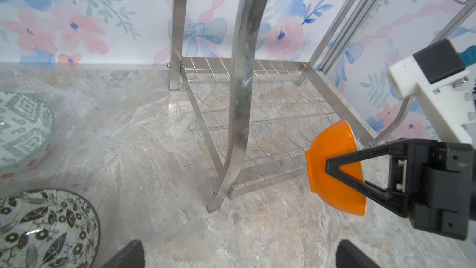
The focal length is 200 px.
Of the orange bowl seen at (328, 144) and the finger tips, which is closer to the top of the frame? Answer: The orange bowl seen at (328, 144) is closer to the top edge than the finger tips.
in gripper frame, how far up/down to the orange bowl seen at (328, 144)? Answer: You'd move 32 millimetres down.
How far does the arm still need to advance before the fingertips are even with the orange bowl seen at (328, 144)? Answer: 152 millimetres from the fingertips.
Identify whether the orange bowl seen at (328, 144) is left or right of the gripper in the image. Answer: Hmm, right.
